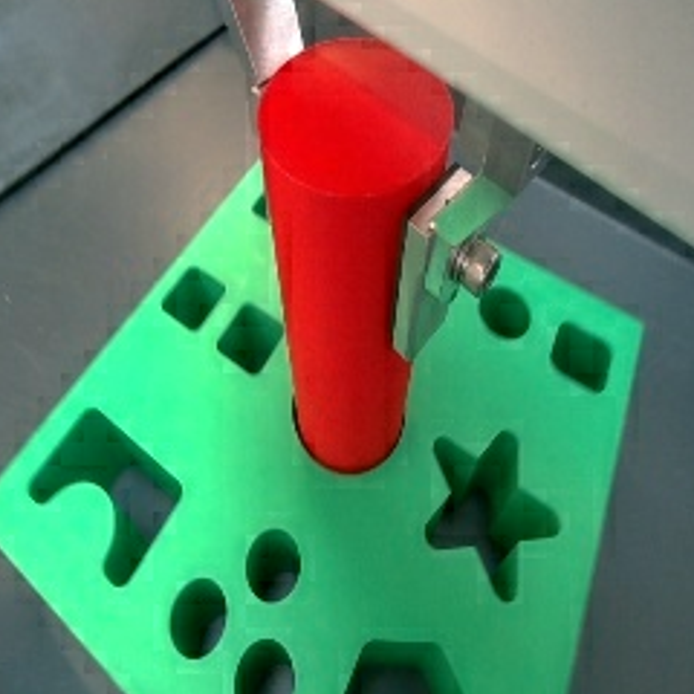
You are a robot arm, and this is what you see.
Looking at this photo, what's the depth of the point at <177, 498>? Measure in inches.
Answer: 8.7 inches
Looking at this photo, what's the depth of the point at <151, 53>? Measure in inches.
Answer: 15.6 inches
Looking at this photo, what's the depth of the point at <140, 559>? Measure in inches.
Answer: 8.1 inches
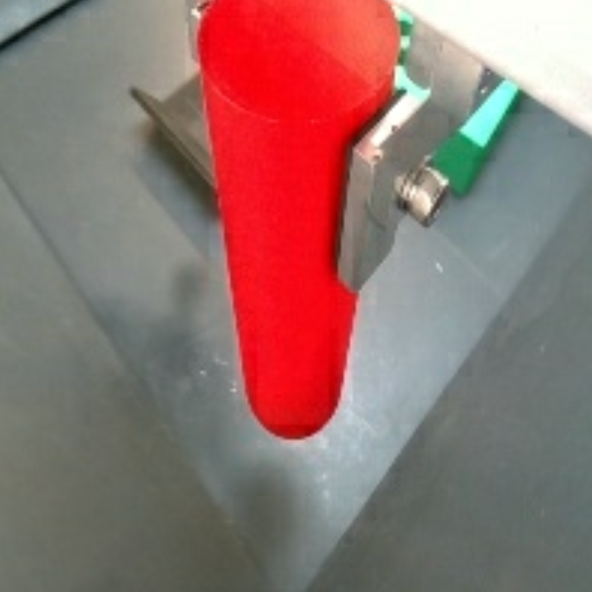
Looking at this photo, what's the depth of the point at <231, 127>? Measure in inches.
Answer: 4.4 inches
Looking at this photo, what's the depth of the point at <150, 300>? Measure in inches.
Answer: 14.5 inches
Looking at this photo, what's the depth of the point at <46, 590>? Measure in inches.
Answer: 8.2 inches
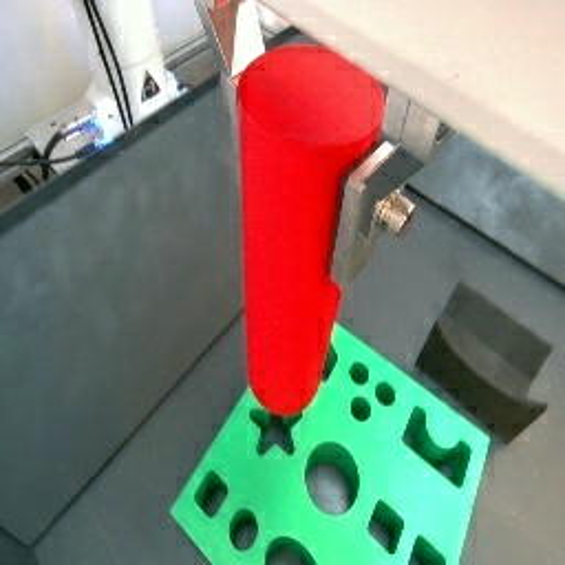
Looking at this photo, what's the depth of the point at <122, 462>? Measure in inches.
Answer: 15.4 inches
Looking at this photo, what's the depth of the point at <129, 338>? Measure in inches.
Answer: 15.7 inches
Looking at this photo, what's the depth of the point at <69, 334>? Measure in inches.
Answer: 14.3 inches
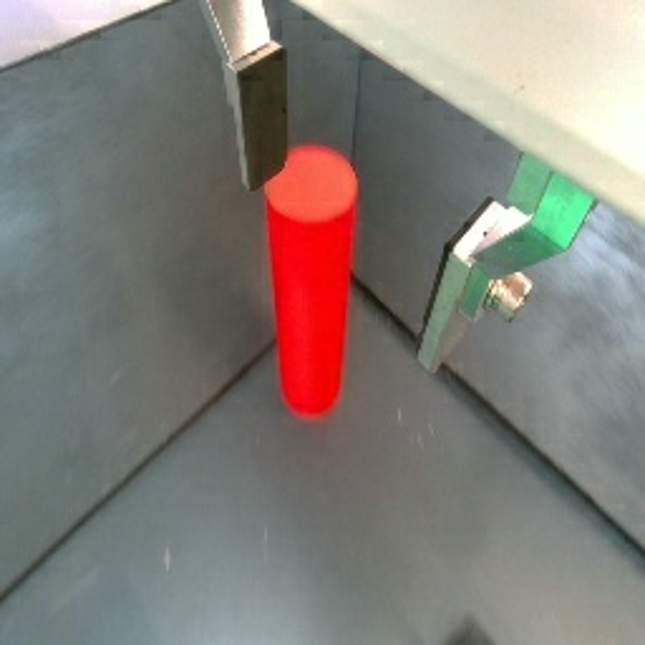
Looking at this photo, what's the depth of the point at <144, 79>? Measure in inches.
Answer: 11.0 inches
Looking at this photo, what's the depth of the point at <71, 200>? Measure in inches.
Answer: 10.2 inches
Looking at this photo, what's the depth of the point at <270, 613>? Measure in inches.
Answer: 9.8 inches
